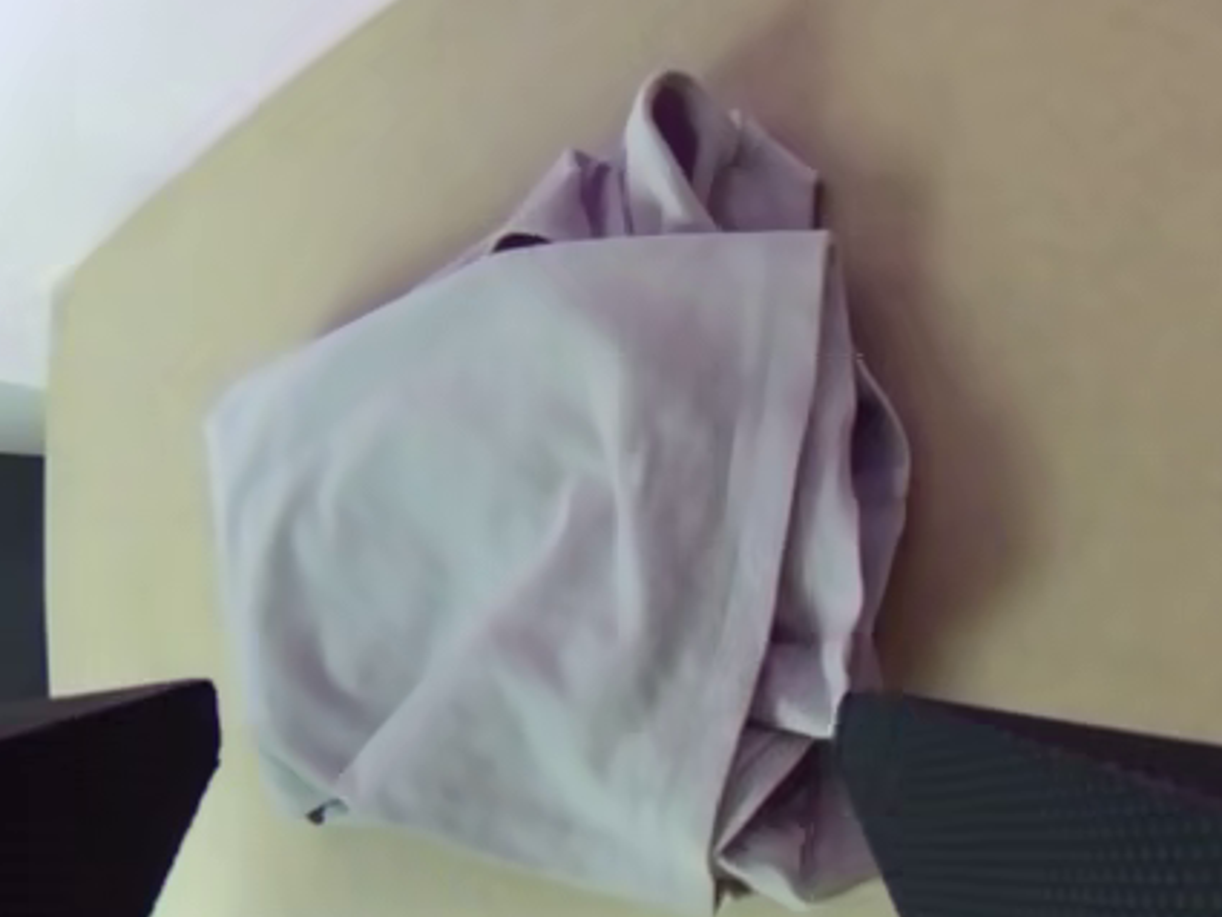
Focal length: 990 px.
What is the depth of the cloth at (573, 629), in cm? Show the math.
Actual size: about 21.1 cm
Opposite edges: (534, 191), (597, 887)
Size in the image = sqrt((597 - 534)^2 + (887 - 191)^2) = 699 px
Depth = focal length * actual size / size in the image = 990 * 21.1 / 699 = 29.9 cm
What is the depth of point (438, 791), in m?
0.288
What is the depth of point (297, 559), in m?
0.374
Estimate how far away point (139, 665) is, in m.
0.604
